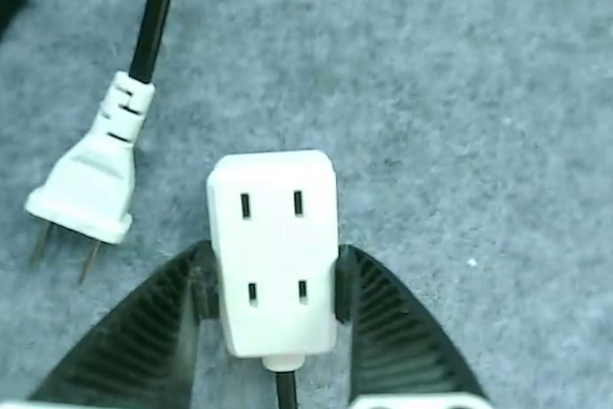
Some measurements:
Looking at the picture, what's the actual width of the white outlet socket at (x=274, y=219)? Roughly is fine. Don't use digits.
three centimetres

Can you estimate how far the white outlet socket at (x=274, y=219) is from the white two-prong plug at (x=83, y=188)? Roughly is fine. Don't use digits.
four centimetres

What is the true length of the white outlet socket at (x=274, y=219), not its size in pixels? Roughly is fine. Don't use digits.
five centimetres

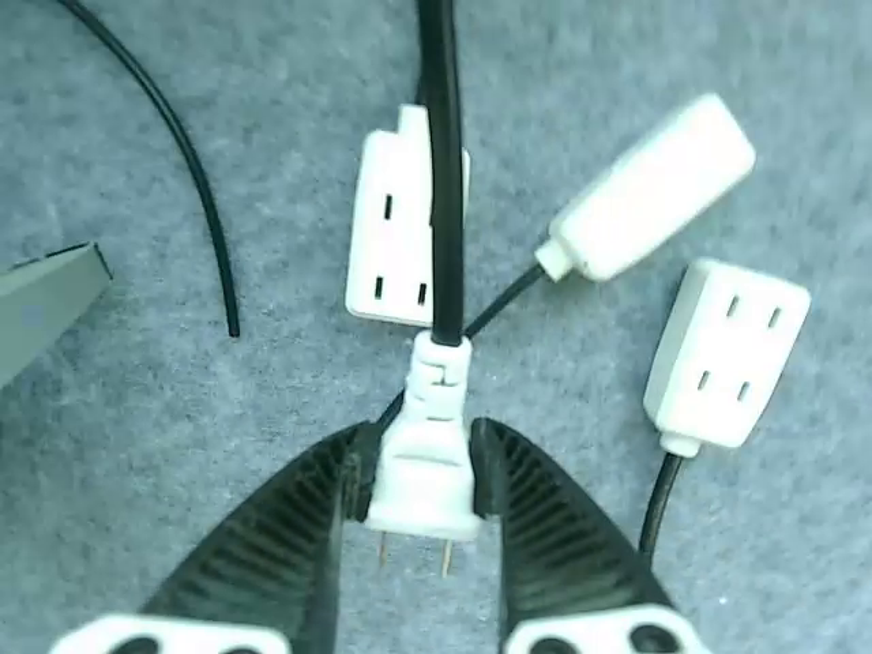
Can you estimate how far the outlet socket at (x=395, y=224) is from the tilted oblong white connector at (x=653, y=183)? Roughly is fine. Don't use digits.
seven centimetres

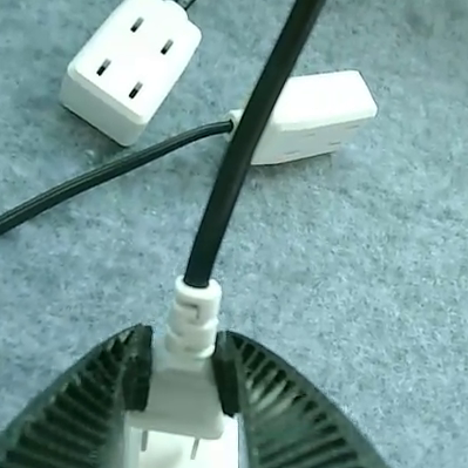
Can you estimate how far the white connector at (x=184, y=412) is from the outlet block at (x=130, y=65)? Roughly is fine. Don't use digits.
eleven centimetres

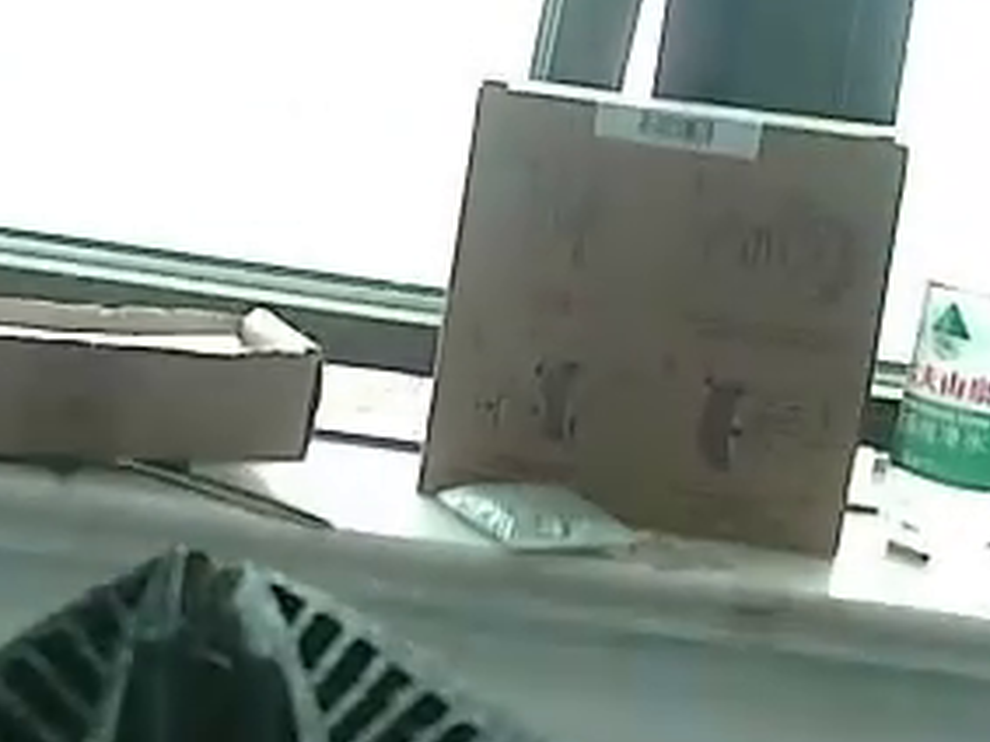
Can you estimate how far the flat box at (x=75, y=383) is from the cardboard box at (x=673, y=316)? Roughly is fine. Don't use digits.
twenty-four centimetres

